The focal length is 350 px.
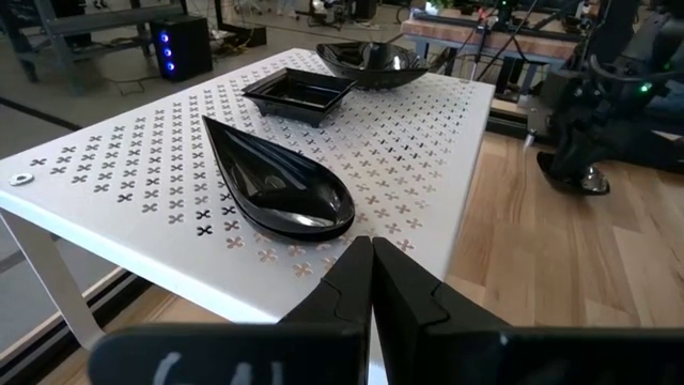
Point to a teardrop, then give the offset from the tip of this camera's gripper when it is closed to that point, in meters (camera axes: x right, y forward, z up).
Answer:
(280, 191), offset (-0.040, 0.053, 0.021)

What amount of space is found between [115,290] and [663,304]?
0.51 metres

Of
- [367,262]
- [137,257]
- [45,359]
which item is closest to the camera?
[367,262]

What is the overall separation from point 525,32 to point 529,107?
964mm

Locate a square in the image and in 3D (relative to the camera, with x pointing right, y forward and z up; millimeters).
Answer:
(299, 91), at (-35, 267, 81)

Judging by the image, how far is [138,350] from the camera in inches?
1.35

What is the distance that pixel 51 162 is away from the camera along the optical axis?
7.26 inches

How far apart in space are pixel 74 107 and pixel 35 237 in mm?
2965

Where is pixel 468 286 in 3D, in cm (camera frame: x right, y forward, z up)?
(12.2, 33.9, -8.8)

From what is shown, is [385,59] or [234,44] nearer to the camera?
[385,59]

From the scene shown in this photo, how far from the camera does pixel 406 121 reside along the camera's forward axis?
26.3 centimetres

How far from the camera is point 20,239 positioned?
197 mm

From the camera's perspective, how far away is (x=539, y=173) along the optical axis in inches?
20.63

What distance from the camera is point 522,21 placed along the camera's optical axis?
4.719ft

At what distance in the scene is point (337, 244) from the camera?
149mm

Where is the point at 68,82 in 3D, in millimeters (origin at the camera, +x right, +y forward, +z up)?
(-2261, 2809, 928)

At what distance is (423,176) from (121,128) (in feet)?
0.63

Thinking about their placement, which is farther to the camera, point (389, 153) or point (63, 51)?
point (63, 51)

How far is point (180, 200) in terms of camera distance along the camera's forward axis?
0.17 m
